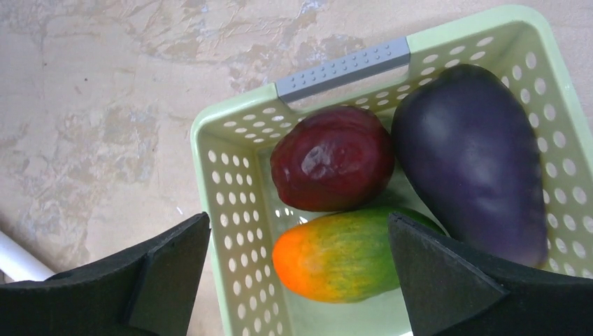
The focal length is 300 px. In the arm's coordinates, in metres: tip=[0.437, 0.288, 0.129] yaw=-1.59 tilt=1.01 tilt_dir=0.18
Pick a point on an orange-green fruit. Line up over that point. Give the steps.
Orange-green fruit: pixel (332, 260)
Going straight down, the gripper lands at: (324, 225)
Offset right in the image ≈ 0.005 m
Offset up in the image ≈ -0.023 m
Image right, in the arm's axes = (cos(yaw), sin(yaw)) = (cos(-1.59), sin(-1.59)) = (-0.019, -1.000)
Image up, in the arm's axes = (-sin(yaw), cos(yaw)) = (1.000, -0.019)
Move = offset right × image right + offset up × image up = 0.005 × (-0.019, -1.000) + (-0.023) × (1.000, -0.019) = (-0.023, -0.005) m
New position = tip + move = (0.437, 0.288) + (-0.023, -0.005) = (0.414, 0.283) m
Length of the move = √((-0.023)² + (-0.005)²) = 0.024 m
Lined up before the move (within 0.02 m)? 0.024 ≥ 0.02, so no
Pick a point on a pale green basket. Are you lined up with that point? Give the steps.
Pale green basket: pixel (501, 38)
Going straight down, the gripper lands at: (324, 225)
Offset right in the image ≈ 0.106 m
Offset up in the image ≈ 0.100 m
Image right, in the arm's axes = (cos(yaw), sin(yaw)) = (cos(-1.59), sin(-1.59)) = (-0.019, -1.000)
Image up, in the arm's axes = (-sin(yaw), cos(yaw)) = (1.000, -0.019)
Move = offset right × image right + offset up × image up = 0.106 × (-0.019, -1.000) + 0.100 × (1.000, -0.019) = (0.098, -0.108) m
New position = tip + move = (0.437, 0.288) + (0.098, -0.108) = (0.535, 0.180) m
Length of the move = √(0.098² + (-0.108)²) = 0.146 m
Lined up (within 0.02 m)? 0.146 ≥ 0.02, so no
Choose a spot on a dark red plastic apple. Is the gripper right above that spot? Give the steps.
Dark red plastic apple: pixel (332, 161)
Going straight down, the gripper lands at: (324, 225)
Offset right in the image ≈ 0.009 m
Offset up in the image ≈ 0.038 m
Image right, in the arm's axes = (cos(yaw), sin(yaw)) = (cos(-1.59), sin(-1.59)) = (-0.019, -1.000)
Image up, in the arm's axes = (-sin(yaw), cos(yaw)) = (1.000, -0.019)
Move = offset right × image right + offset up × image up = 0.009 × (-0.019, -1.000) + 0.038 × (1.000, -0.019) = (0.038, -0.010) m
New position = tip + move = (0.437, 0.288) + (0.038, -0.010) = (0.475, 0.278) m
Length of the move = √(0.038² + (-0.010)²) = 0.039 m
Lined up (within 0.02 m)? 0.039 ≥ 0.02, so no
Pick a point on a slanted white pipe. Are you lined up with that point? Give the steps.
Slanted white pipe: pixel (21, 266)
Going straight down, the gripper lands at: (324, 225)
Offset right in the image ≈ -0.324 m
Offset up in the image ≈ -0.042 m
Image right, in the arm's axes = (cos(yaw), sin(yaw)) = (cos(-1.59), sin(-1.59)) = (-0.019, -1.000)
Image up, in the arm's axes = (-sin(yaw), cos(yaw)) = (1.000, -0.019)
Move = offset right × image right + offset up × image up = -0.324 × (-0.019, -1.000) + (-0.042) × (1.000, -0.019) = (-0.036, 0.325) m
New position = tip + move = (0.437, 0.288) + (-0.036, 0.325) = (0.401, 0.613) m
Length of the move = √((-0.036)² + 0.325²) = 0.327 m
Lined up (within 0.02 m)? 0.327 ≥ 0.02, so no
